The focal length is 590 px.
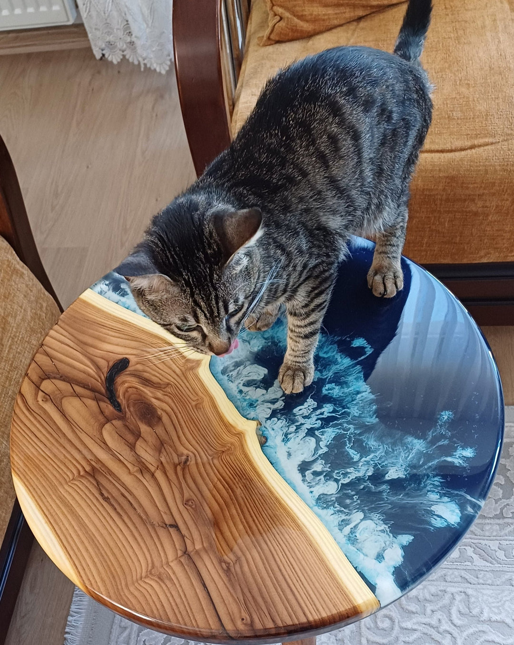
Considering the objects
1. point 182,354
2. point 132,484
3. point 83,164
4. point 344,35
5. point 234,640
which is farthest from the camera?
point 83,164

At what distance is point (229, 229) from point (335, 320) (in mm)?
300

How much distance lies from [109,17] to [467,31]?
1.36 m

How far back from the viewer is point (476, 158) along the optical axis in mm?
1137

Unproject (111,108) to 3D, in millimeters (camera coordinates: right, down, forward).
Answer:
(-549, -806, 2207)

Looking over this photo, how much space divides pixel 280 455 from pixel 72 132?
177cm

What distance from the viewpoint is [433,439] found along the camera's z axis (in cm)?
79

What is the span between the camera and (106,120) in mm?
2172

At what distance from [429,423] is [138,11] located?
1.84 metres

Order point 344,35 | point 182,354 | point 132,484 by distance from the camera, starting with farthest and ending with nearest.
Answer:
point 344,35 → point 182,354 → point 132,484

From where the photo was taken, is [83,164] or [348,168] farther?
[83,164]

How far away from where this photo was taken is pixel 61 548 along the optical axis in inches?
27.8

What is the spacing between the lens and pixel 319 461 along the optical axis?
0.78m

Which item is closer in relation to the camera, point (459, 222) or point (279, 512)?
point (279, 512)

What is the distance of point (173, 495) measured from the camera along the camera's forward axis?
745 mm

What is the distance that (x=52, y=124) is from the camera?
2182 millimetres

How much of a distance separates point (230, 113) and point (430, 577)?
105 centimetres

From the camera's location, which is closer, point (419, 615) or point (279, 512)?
point (279, 512)

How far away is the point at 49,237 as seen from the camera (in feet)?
6.08

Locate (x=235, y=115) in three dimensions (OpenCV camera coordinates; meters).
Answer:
(-0.05, -0.45, 1.29)

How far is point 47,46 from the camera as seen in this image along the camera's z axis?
245cm

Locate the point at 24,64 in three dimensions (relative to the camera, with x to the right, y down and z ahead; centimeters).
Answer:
(-96, -106, 242)

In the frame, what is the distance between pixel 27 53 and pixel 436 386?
93.4 inches
